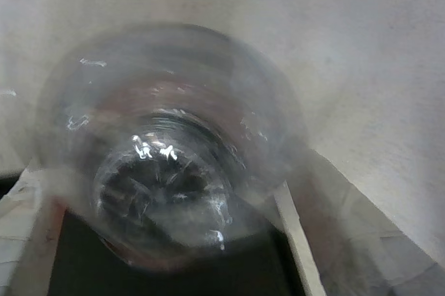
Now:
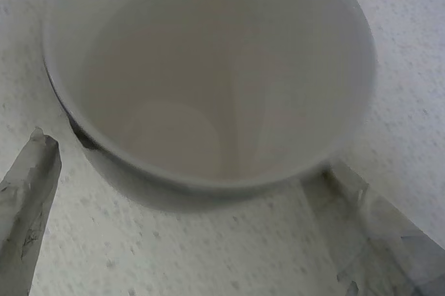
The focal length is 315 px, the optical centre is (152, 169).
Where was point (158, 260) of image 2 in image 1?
out of view
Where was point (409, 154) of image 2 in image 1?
out of view
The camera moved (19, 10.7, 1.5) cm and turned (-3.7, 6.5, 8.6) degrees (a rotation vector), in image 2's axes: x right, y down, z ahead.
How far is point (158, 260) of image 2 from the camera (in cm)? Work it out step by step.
Match in image 1: out of view, so can't triangulate
Estimated depth ≈ 15.6 cm
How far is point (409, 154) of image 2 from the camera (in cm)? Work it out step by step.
Match in image 1: out of view, so can't triangulate
Estimated depth ≈ 18.5 cm
